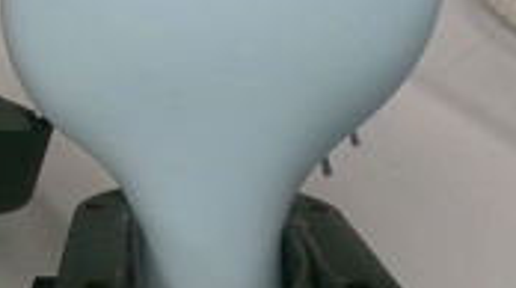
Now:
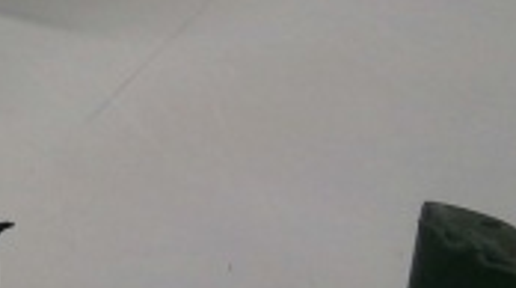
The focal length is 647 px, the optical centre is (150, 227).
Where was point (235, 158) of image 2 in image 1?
out of view
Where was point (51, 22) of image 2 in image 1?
out of view
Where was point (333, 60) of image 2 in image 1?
out of view
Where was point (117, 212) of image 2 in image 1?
out of view
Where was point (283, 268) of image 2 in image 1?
out of view
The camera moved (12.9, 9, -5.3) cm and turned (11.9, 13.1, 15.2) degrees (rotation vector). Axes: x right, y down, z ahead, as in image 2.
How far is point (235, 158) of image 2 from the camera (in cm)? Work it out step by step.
Same point in image 1: out of view, so can't triangulate
Depth by eye ~ 20.8 cm
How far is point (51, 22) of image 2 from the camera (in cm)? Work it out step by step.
Same point in image 1: out of view, so can't triangulate
Depth by eye ~ 28.5 cm
